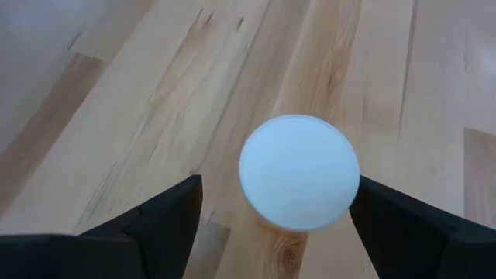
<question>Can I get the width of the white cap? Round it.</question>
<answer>About 4 cm.</answer>
